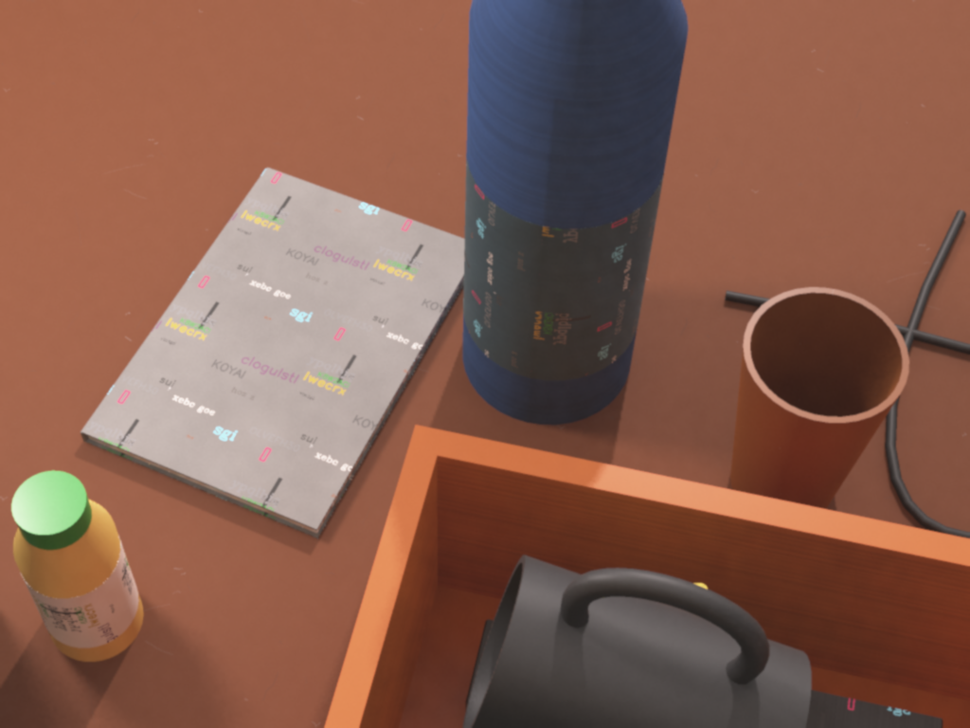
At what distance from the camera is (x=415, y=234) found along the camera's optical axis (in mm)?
861

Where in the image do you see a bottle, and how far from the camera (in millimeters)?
(75,568), 662 millimeters

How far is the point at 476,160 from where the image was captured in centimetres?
68.0

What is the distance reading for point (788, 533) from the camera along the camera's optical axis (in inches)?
25.22

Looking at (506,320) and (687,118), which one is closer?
(506,320)

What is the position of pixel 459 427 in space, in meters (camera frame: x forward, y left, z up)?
(0.803, 0.013, -0.032)

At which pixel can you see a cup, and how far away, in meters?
(817, 375), 0.759 meters

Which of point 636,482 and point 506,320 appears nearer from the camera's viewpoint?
point 636,482

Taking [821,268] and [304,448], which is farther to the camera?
[821,268]

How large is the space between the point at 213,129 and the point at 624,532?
1.262ft

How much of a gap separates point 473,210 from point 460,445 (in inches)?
4.51

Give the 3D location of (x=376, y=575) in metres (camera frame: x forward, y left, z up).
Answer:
(0.621, 0.042, -0.083)

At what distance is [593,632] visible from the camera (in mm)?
565

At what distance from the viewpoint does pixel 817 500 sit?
753 mm

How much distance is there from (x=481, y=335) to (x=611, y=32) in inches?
8.15

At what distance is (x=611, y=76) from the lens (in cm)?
61.1

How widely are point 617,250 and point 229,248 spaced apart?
0.248 meters

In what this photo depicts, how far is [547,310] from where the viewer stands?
0.726 metres

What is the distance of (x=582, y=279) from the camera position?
70.8 centimetres
